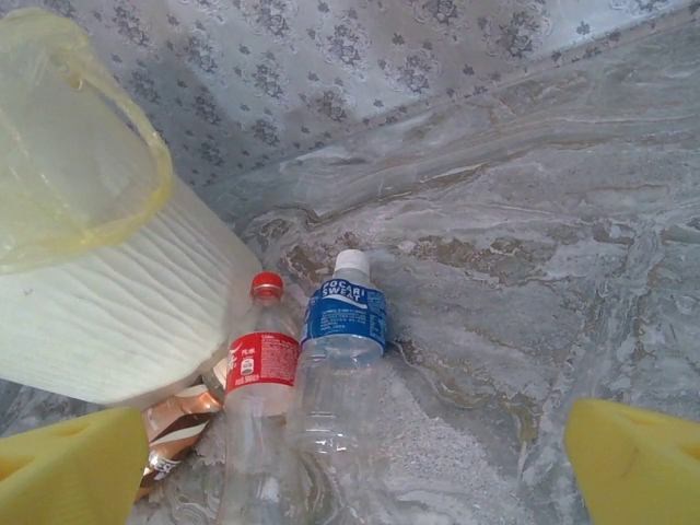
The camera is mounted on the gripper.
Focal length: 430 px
Which side of the gripper, left or right, faces toward the red-labelled bottle seen at (264, 492) in the camera image?
1) right
2) left
2) left
Relative to the red-labelled bottle seen at (264, 492), is a rightward gripper move in the camera view a move away from or toward it?
1) away from
2) toward
1) away from
